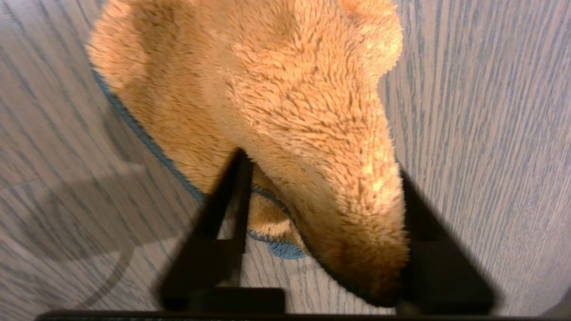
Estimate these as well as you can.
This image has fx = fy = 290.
camera depth of the floor at (482, 134) - 6.5 in.
depth order point (485, 102) vs point (48, 185) - farther - Point (485, 102).
point (550, 34) range from camera - 5.5 in.
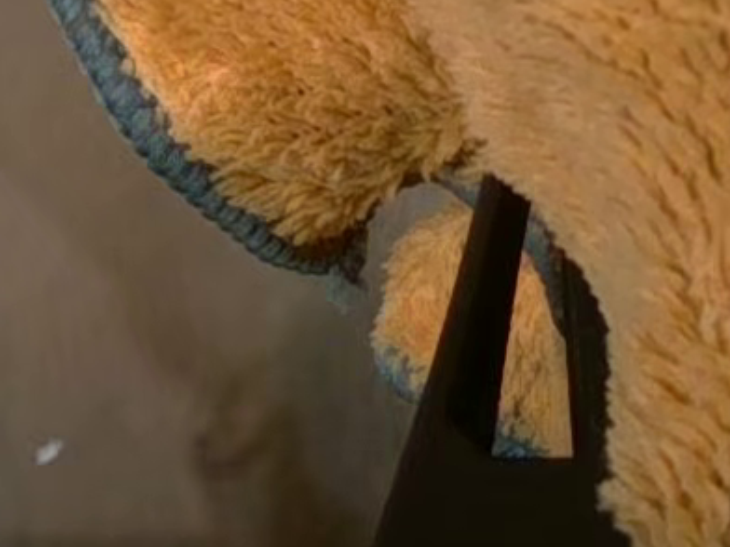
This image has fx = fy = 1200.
camera depth of point (349, 369) - 19.5 in.
depth order point (53, 175) vs point (211, 497) - farther - Point (211, 497).
point (272, 497) range from camera - 21.1 in.
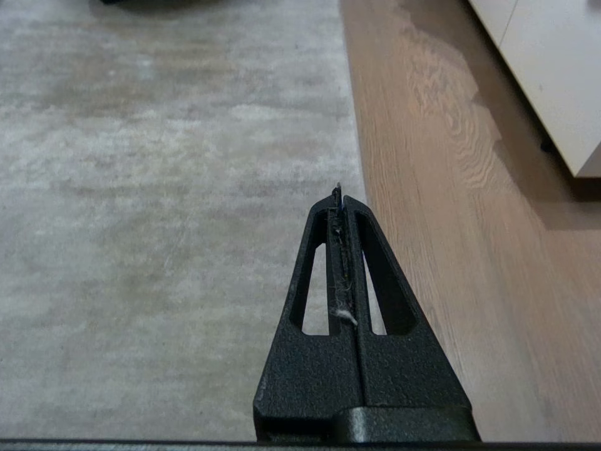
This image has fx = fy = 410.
camera depth of point (568, 250) - 36.4 in.
depth order point (551, 262) vs point (339, 146) - farther - Point (339, 146).
point (563, 245) range from camera - 36.7 in.
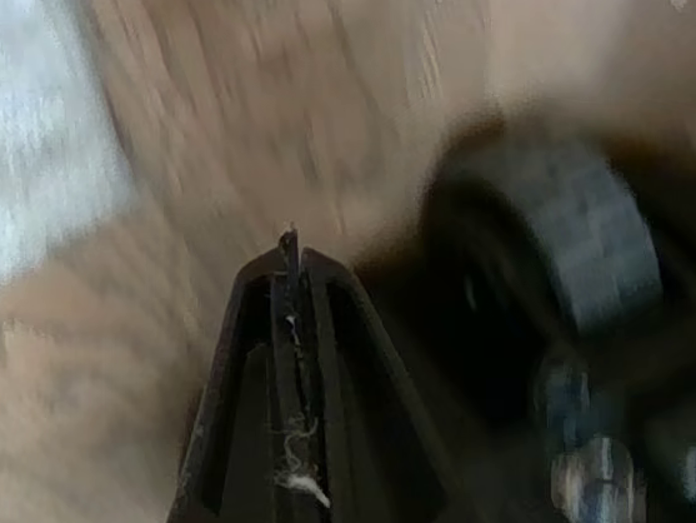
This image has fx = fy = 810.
camera depth of point (612, 139) - 22.8 in.
depth order point (594, 307) vs point (325, 234) - farther - Point (325, 234).
point (445, 217) range from camera - 18.2 in.
